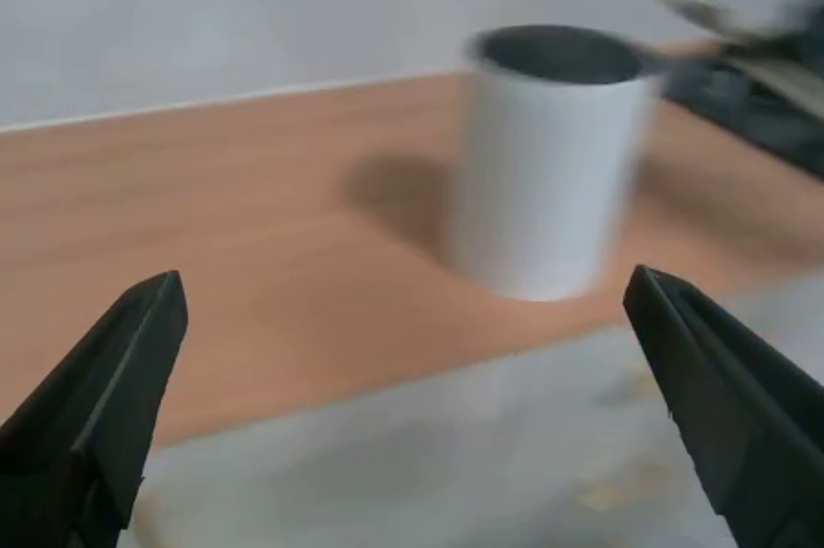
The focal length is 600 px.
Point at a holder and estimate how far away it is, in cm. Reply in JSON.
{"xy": [541, 154], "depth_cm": 44.5}
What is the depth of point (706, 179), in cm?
71.0
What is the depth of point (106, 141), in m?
0.769
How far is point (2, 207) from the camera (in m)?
0.644
